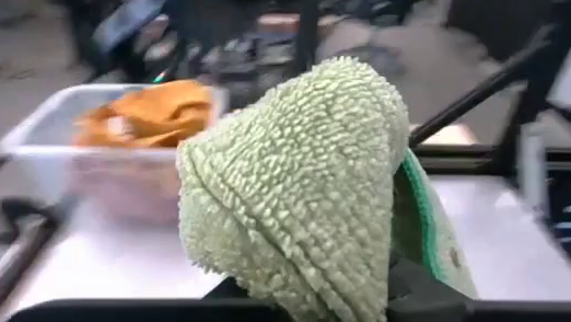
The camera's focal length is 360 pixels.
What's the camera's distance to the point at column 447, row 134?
73.4cm.
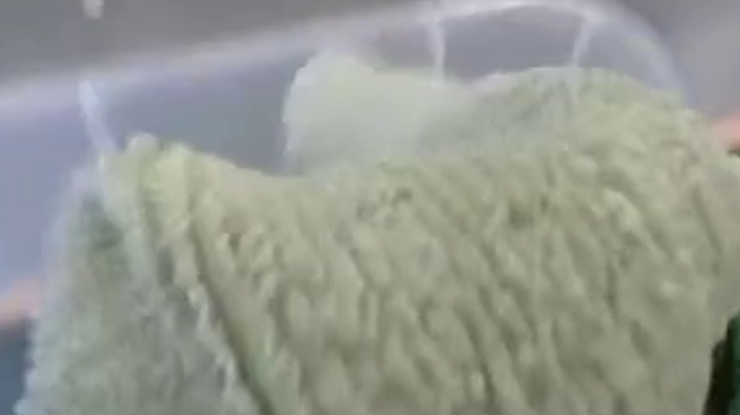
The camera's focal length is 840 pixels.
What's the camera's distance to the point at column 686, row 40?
145.7cm.
